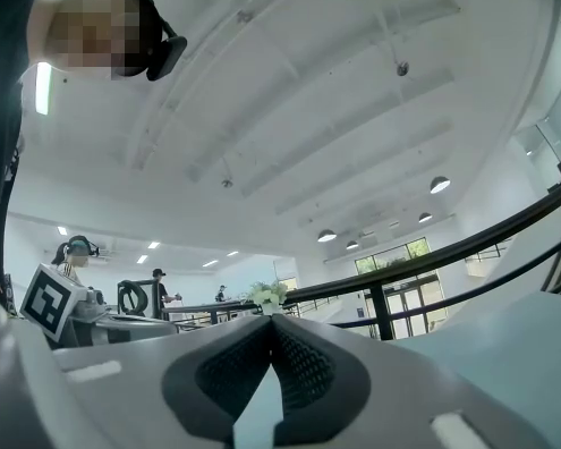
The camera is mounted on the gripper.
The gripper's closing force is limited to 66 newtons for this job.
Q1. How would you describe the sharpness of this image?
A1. Somewhat soft and hazy

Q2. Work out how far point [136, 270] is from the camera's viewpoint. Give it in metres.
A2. 4.72 meters

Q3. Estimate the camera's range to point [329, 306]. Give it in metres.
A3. 5.42 meters

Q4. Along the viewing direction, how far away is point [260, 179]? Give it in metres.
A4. 3.75 meters

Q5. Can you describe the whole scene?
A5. A dark two-part gripper points into a bright, white-walled hall with a high ceiling and hanging lamps. A dark railing curves across the right side, and there are white flowers near the middle. A few people are on the left, one of them close to the camera with a blurred-out face.

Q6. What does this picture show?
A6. It shows a wide-angle view of a large white indoor space with a gripper in the foreground, a dark curved railing, and several people around.

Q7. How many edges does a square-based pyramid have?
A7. A square-based pyramid has eight edges.

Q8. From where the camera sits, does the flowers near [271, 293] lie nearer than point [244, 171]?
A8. Yes

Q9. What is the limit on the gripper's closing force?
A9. The closing force is limited to 66 newtons.

